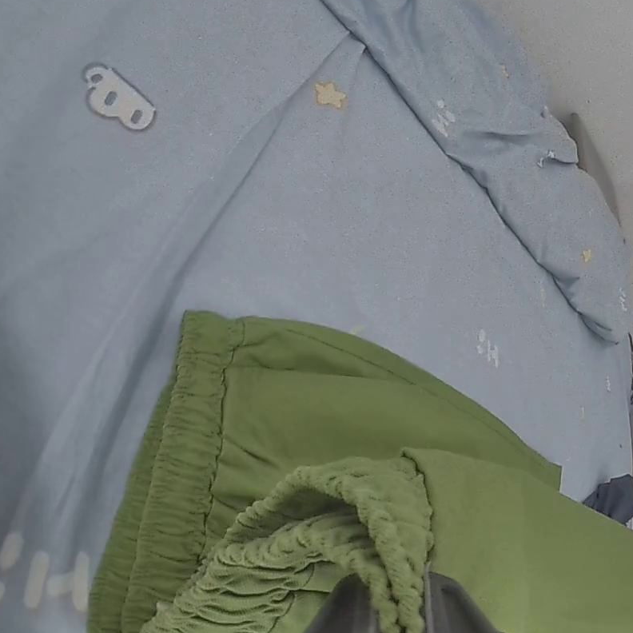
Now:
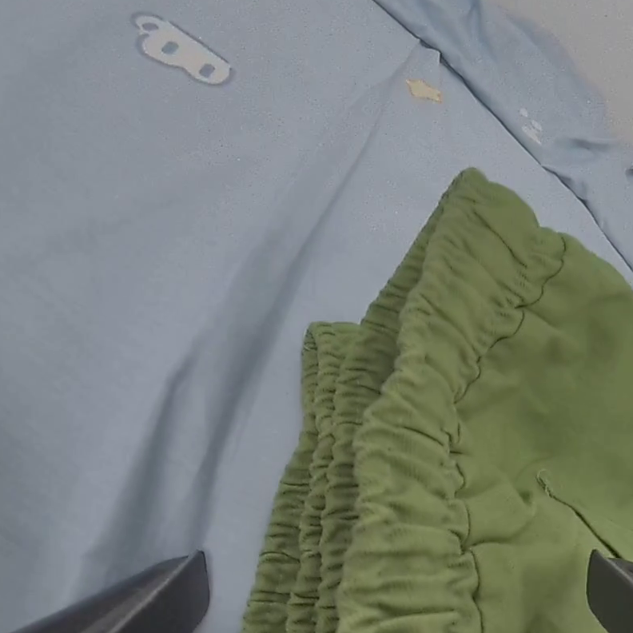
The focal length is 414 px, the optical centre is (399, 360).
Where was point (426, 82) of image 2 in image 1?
[336, 85]
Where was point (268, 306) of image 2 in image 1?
[161, 301]
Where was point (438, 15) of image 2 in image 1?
[372, 8]
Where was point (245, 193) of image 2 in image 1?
[154, 223]
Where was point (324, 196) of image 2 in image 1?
[209, 218]
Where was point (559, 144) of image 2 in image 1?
[469, 135]
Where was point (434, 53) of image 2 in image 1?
[358, 47]
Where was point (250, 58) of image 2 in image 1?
[171, 97]
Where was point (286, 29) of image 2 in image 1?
[208, 55]
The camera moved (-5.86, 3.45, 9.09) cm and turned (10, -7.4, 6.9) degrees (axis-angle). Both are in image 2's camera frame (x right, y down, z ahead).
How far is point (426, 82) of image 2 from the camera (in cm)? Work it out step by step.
In image 1: (336, 85)
Lens distortion: too large to triangulate
Depth by eye ≈ 29.0 cm
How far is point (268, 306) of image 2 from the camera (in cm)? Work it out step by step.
In image 1: (161, 301)
Lens distortion: too large to triangulate
Depth by eye ≈ 12.0 cm
